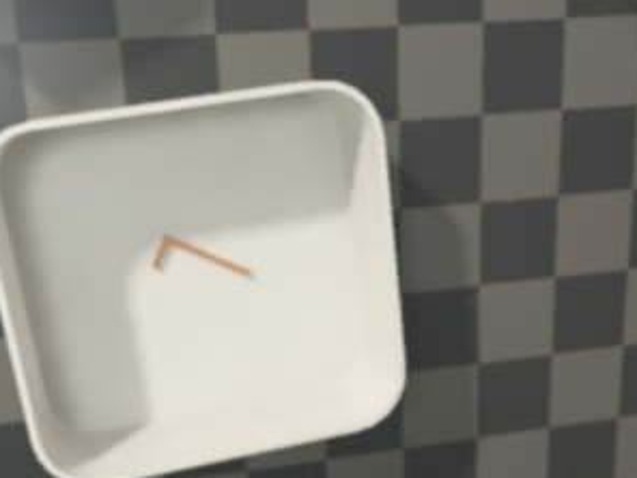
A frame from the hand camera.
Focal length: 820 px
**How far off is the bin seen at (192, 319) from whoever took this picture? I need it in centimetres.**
46.3 centimeters

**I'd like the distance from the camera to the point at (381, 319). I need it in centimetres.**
44.7 centimeters

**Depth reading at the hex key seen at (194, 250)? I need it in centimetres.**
45.3 centimeters

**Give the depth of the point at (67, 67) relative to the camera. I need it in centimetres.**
42.9 centimeters

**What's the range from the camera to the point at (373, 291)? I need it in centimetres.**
45.4 centimeters

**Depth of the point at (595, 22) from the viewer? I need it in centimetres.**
50.3 centimeters

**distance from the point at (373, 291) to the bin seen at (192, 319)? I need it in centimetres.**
10.4 centimeters

